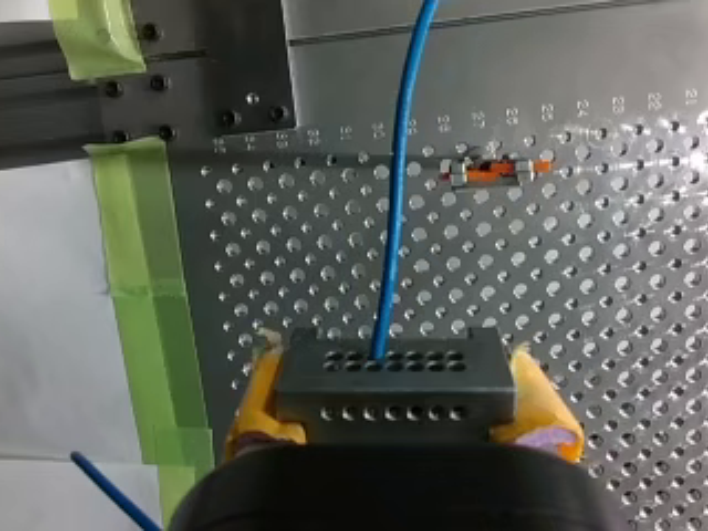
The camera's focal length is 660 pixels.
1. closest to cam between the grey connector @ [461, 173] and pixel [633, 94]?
The grey connector @ [461, 173].
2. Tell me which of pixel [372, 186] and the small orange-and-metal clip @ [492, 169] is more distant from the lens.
Pixel [372, 186].
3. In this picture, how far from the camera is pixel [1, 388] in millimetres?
About 474 mm.
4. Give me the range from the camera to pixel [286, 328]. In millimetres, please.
About 434 mm.
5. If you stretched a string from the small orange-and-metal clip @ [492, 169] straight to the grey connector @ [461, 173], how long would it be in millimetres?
About 14 mm.
